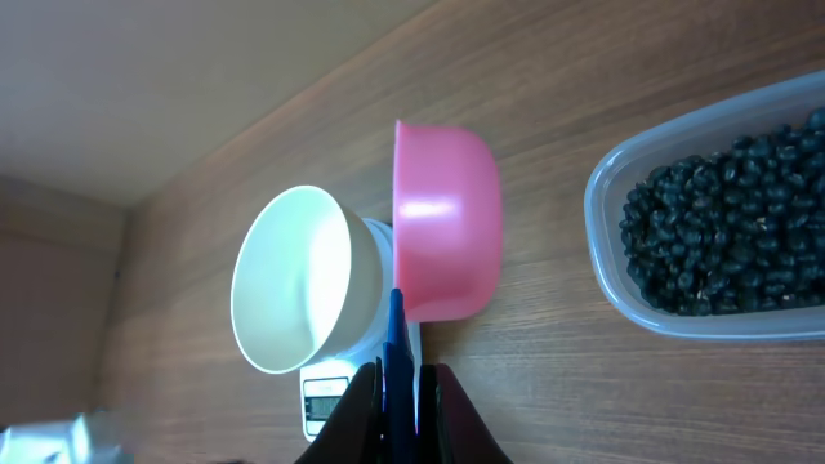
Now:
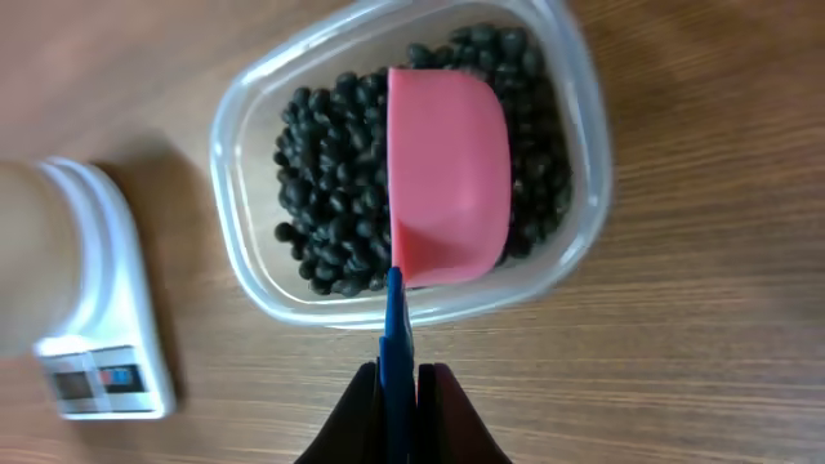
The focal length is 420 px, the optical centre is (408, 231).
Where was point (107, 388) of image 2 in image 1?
hidden
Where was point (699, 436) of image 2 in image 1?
out of view
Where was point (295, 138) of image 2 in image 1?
[651, 192]
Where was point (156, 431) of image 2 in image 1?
out of view
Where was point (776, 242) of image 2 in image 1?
out of view
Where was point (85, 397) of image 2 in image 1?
hidden
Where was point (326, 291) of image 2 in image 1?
[684, 312]
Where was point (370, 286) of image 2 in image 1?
[738, 307]
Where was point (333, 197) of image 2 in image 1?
[698, 233]
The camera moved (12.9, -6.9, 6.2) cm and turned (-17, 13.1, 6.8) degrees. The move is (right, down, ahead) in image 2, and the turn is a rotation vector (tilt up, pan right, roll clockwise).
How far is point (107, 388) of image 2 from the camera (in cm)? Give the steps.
In image 1: hidden, so can't triangulate
Estimated depth ~ 34.2 cm
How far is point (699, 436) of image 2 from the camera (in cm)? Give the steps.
In image 1: out of view, so can't triangulate
Estimated depth ~ 18.1 cm
